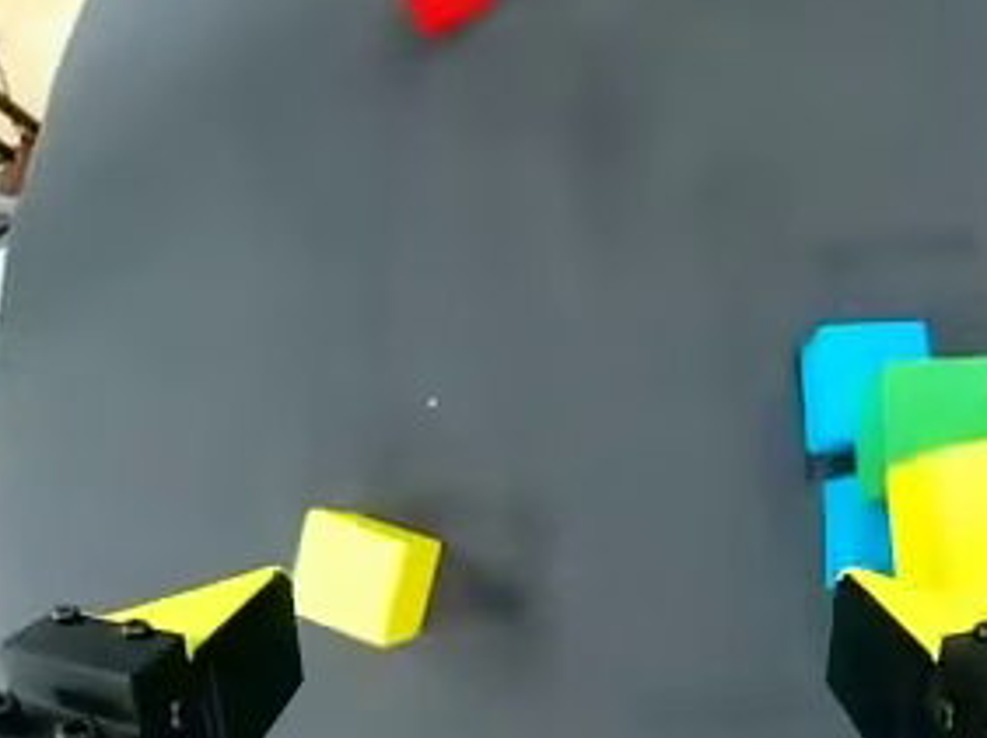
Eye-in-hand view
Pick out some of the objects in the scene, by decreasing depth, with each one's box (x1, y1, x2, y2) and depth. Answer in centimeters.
- blue cube: [798, 318, 931, 458], 17.9 cm
- blue cube: [822, 476, 892, 591], 16.9 cm

